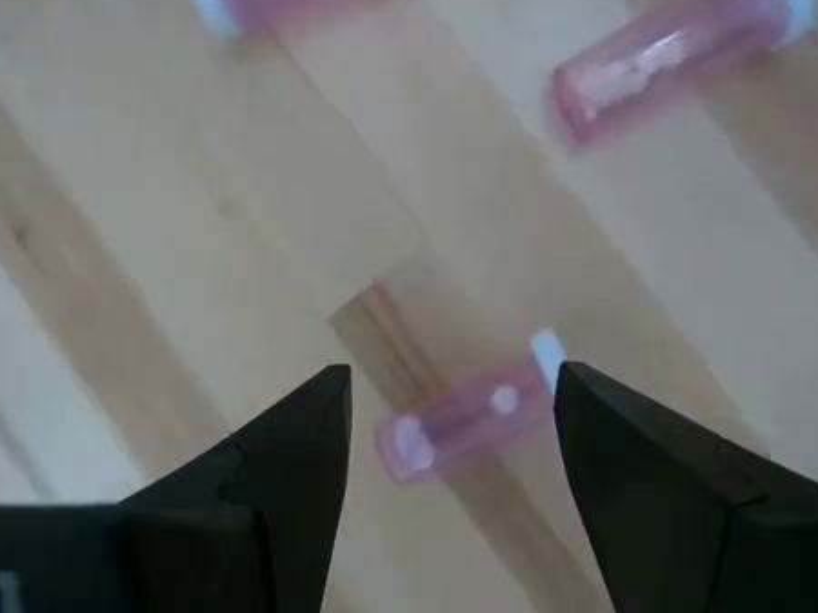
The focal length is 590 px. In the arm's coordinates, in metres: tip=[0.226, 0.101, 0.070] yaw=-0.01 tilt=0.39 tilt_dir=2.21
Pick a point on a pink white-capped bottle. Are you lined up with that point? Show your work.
Pink white-capped bottle: pixel (458, 428)
Going straight down, the gripper lands at: (495, 335)
Gap right in the image: about -0.010 m
Gap up in the image: about -0.027 m
Image right, in the arm's axes = (cos(yaw), sin(yaw)) = (cos(-0.01), sin(-0.01)) = (1.000, -0.010)
Image up, in the arm's axes = (-sin(yaw), cos(yaw)) = (0.010, 1.000)
Move = gap right * image right + gap up * image up = -0.010 * (1.000, -0.010) + (-0.027) * (0.010, 1.000) = (-0.010, -0.027) m
Target = tip + move = (0.226, 0.101) + (-0.010, -0.027) = (0.216, 0.074) m
Length of the move = sqrt((-0.010)^2 + (-0.027)^2) = 0.029 m
Lined up (within 0.02 m)? 0.029 >= 0.02, so no
